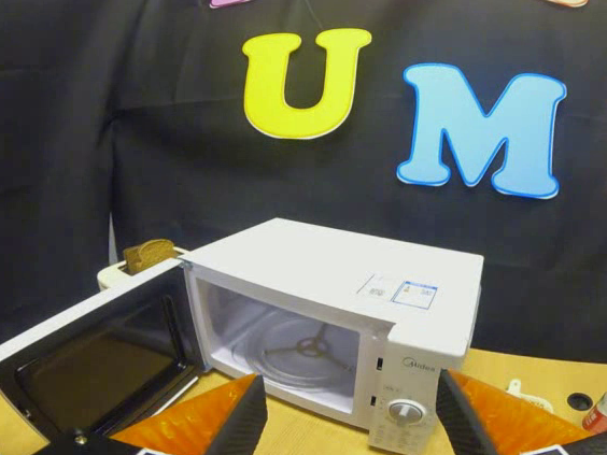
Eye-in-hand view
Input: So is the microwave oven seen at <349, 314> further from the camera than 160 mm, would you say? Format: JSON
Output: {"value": true}
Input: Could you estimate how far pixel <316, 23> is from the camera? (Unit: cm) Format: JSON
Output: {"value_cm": 70.2}
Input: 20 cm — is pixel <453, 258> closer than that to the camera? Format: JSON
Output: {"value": false}
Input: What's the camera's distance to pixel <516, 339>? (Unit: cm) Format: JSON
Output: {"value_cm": 65.4}
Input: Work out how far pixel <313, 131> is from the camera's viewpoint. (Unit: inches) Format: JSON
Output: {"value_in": 29.9}
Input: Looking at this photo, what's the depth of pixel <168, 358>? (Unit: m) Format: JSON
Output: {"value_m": 0.488}
